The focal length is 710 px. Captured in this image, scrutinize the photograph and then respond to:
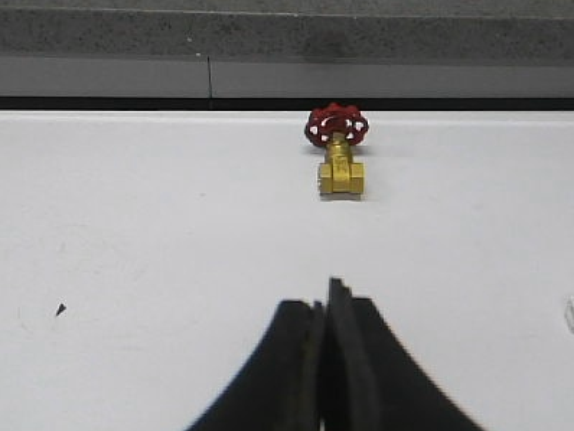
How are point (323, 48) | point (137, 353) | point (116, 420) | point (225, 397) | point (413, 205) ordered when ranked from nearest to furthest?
point (225, 397), point (116, 420), point (137, 353), point (413, 205), point (323, 48)

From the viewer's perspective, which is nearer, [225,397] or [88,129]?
[225,397]

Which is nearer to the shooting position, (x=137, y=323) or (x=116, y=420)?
(x=116, y=420)

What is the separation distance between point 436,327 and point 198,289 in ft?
0.52

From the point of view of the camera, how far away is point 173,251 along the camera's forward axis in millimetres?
501

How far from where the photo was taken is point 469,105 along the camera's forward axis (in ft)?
2.10

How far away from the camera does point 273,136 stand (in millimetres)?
605

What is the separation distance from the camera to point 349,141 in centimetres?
58.1

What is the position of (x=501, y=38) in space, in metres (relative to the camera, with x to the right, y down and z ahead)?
(0.179, -0.148, 0.578)

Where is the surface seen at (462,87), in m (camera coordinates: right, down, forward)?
(0.158, -0.116, 0.627)

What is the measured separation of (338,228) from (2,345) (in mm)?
233

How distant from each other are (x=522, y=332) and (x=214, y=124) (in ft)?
1.03

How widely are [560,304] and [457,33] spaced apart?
24.1 centimetres

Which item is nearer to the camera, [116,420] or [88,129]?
[116,420]

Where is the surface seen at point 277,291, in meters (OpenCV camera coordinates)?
(-0.006, 0.051, 0.473)

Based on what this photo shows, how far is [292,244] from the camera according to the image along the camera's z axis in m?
0.51

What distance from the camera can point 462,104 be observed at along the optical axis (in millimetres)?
640

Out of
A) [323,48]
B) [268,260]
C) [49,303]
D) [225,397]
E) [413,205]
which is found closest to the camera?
[225,397]

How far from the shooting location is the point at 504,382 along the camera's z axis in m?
0.42

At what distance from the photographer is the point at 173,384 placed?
419 millimetres

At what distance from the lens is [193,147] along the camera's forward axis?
59.2 centimetres

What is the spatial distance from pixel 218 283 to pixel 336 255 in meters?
0.09

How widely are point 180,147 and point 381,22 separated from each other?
195 millimetres
